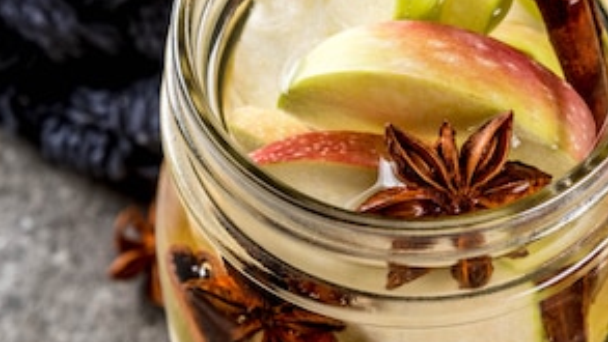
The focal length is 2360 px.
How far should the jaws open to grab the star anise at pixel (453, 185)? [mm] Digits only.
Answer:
24
